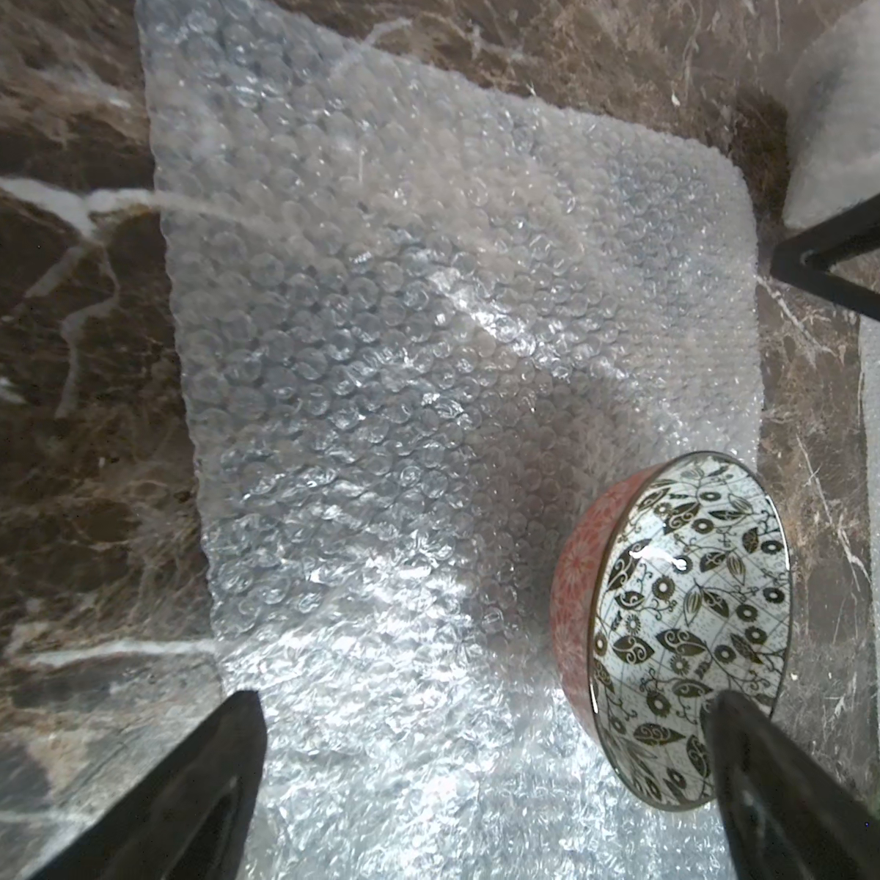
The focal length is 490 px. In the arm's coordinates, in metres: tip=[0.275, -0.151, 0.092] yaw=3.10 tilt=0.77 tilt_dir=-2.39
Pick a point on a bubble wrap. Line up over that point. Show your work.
Bubble wrap: at (464, 270)
Where the gripper would land: (343, 615)
Gap right in the image ≈ 0.045 m
Gap up in the image ≈ 0.117 m
Image right, in the arm's axes = (cos(yaw), sin(yaw)) = (cos(3.10), sin(3.10)) = (-0.999, 0.042)
Image up, in the arm's axes = (-sin(yaw), cos(yaw)) = (-0.042, -0.999)
Move = gap right × image right + gap up × image up = 0.045 × (-0.999, 0.042) + 0.117 × (-0.042, -0.999) = (-0.050, -0.115) m
New position = tip + move = (0.275, -0.151) + (-0.050, -0.115) = (0.225, -0.266) m
Distance to move = √((-0.050)² + (-0.115)²) = 0.125 m
Lined up to begin with (within 0.02 m)? 0.125 ≥ 0.02, so no
